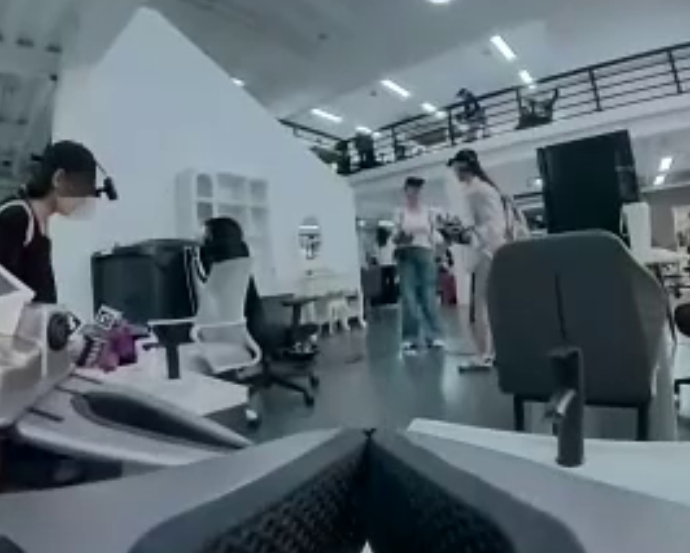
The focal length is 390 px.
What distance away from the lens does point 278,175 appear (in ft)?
15.06

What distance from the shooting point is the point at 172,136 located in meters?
3.44

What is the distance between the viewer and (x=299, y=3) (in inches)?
227.87

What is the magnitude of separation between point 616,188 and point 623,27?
218.64 inches

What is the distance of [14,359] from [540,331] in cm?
95.5

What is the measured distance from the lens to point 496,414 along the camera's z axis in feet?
6.01

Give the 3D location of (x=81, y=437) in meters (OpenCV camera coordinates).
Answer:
(-0.096, 0.060, 0.127)

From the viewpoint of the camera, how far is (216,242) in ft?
7.25

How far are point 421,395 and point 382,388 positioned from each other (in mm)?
304

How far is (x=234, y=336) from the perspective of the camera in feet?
6.22

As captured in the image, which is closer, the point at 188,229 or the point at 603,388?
the point at 603,388

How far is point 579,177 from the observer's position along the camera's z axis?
1.33m

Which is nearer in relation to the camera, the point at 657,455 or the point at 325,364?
the point at 657,455

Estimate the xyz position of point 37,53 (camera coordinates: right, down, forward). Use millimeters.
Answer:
(-2343, -1599, 2267)

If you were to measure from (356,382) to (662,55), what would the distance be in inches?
236.58

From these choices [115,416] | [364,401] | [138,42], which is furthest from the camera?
[138,42]

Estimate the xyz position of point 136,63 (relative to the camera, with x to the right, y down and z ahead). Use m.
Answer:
(-1.956, -1.908, 3.096)

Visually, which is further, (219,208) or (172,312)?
(219,208)

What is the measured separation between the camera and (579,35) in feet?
16.20

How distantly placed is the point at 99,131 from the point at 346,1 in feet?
16.44

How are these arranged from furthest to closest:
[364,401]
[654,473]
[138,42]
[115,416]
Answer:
1. [138,42]
2. [364,401]
3. [654,473]
4. [115,416]

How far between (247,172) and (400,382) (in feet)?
9.46

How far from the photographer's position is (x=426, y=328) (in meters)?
3.48
